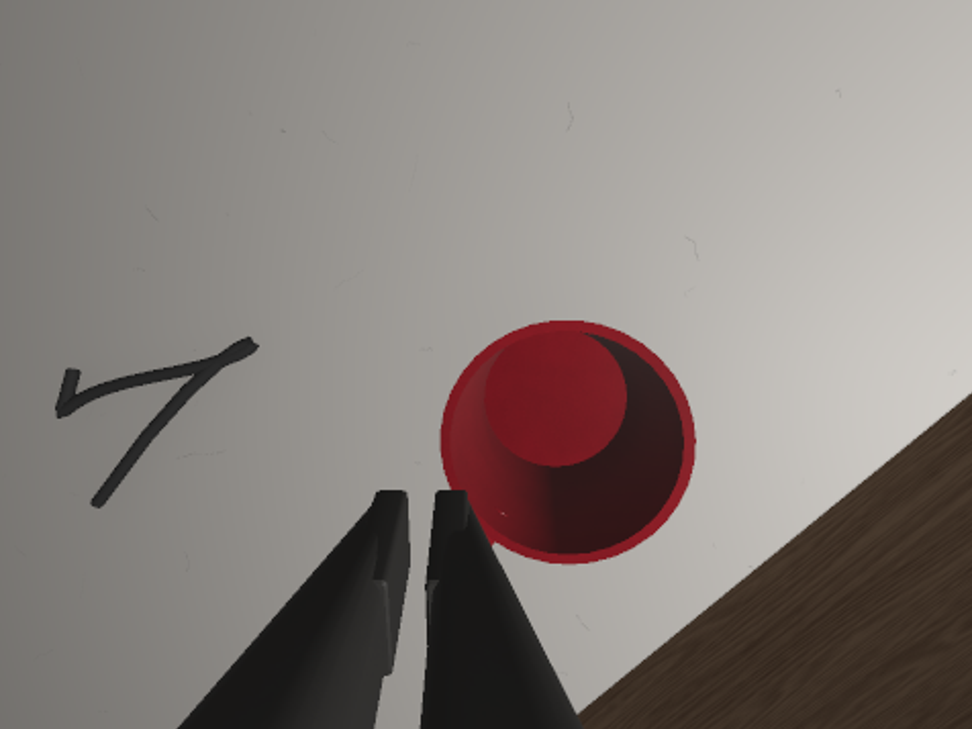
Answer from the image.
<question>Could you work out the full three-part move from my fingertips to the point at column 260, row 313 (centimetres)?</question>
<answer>Shift 9.3 cm to the left, 3.0 cm up and 15.0 cm forward.</answer>
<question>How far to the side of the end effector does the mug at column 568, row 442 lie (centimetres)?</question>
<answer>It's 5.8 cm to the right.</answer>
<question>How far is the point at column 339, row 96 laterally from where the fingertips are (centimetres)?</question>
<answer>Roughly 4.8 cm to the left.</answer>
